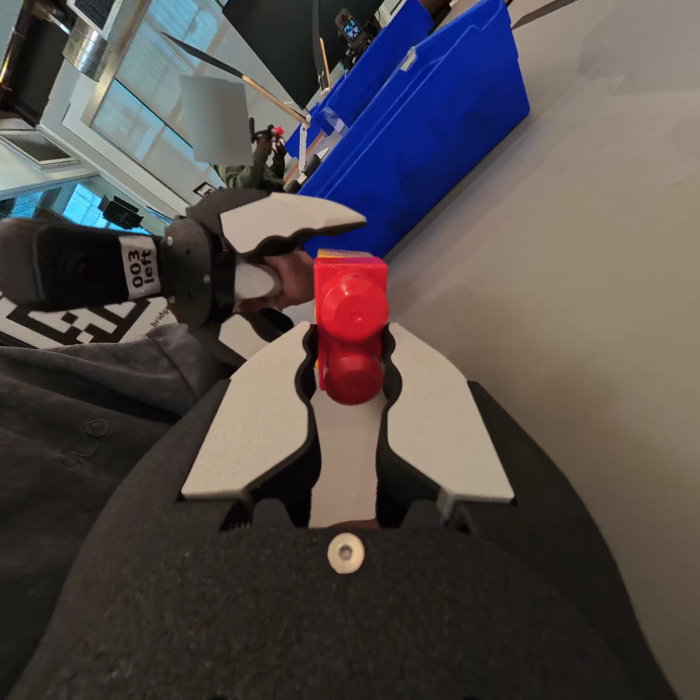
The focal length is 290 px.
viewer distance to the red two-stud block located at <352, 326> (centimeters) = 11.3
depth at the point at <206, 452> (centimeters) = 7.0
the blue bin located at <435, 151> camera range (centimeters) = 30.7
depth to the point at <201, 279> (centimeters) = 19.8
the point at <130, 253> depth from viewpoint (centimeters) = 18.5
